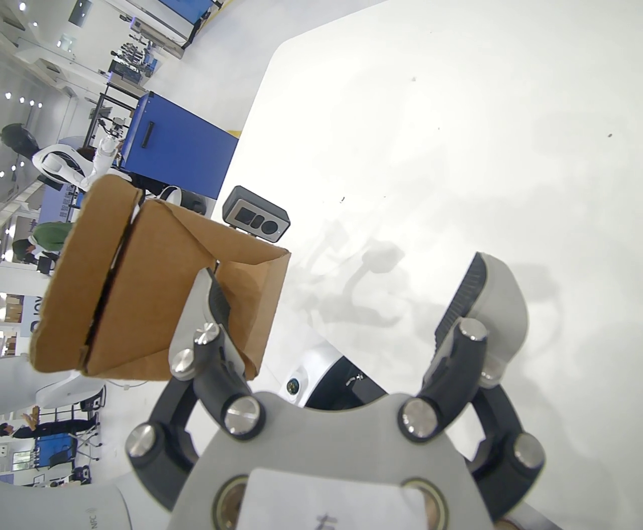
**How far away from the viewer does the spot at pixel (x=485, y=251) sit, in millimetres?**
256

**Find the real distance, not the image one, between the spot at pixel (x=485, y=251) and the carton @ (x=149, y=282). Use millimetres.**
290

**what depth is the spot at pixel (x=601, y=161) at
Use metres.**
0.209

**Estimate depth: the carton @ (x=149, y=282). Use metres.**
0.116

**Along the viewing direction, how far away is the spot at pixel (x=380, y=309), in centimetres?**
31.5

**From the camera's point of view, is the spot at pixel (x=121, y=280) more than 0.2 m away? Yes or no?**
No

